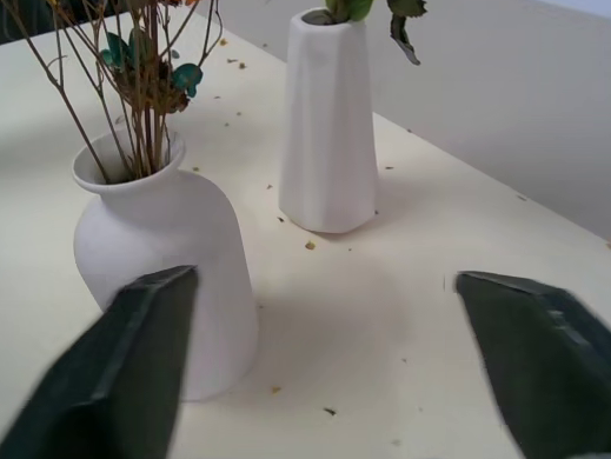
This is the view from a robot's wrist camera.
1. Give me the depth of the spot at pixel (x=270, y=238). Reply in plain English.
About 0.359 meters from the camera.
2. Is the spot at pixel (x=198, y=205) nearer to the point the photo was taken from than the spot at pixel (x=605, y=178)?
yes
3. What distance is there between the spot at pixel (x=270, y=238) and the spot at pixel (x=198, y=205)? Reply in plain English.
My estimate is 0.161 meters.
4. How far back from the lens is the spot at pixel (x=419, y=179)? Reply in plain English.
Around 0.411 meters.
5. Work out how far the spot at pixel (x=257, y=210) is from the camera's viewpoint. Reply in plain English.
0.383 meters or so.
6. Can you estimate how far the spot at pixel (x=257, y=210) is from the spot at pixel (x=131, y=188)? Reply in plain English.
Close to 0.207 meters.
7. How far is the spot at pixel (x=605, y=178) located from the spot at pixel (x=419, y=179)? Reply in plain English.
Roughly 0.161 meters.
